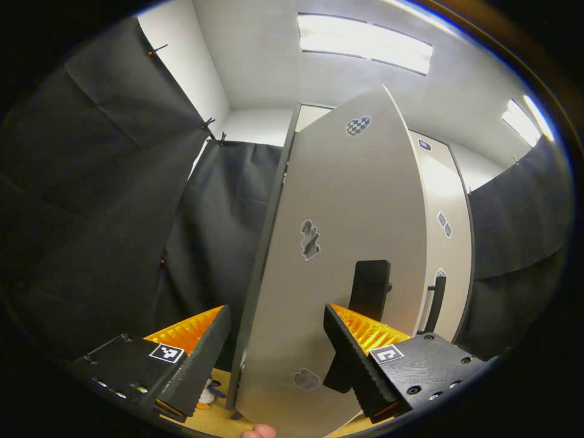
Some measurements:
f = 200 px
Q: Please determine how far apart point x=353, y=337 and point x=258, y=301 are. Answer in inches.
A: 9.5 in
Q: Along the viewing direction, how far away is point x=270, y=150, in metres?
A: 0.994 m
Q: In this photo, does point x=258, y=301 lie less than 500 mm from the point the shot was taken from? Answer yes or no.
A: yes
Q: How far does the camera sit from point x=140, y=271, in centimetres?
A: 51.5 cm
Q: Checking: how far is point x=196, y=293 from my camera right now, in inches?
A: 26.1 in
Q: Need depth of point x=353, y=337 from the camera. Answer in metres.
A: 0.091 m
